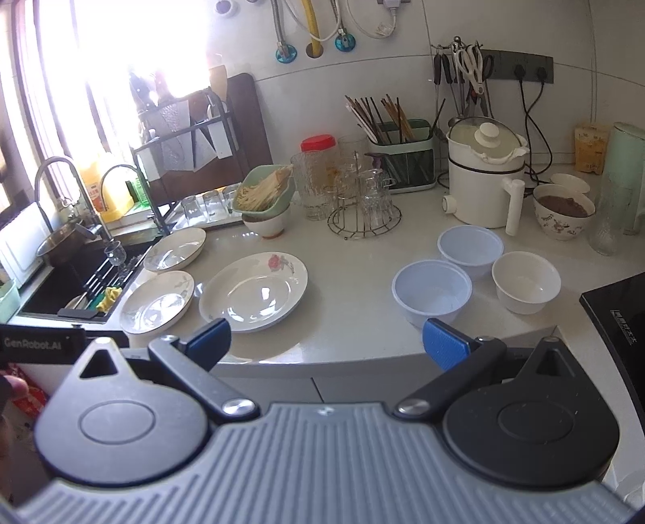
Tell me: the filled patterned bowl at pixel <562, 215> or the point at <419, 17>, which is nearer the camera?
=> Looks like the filled patterned bowl at pixel <562, 215>.
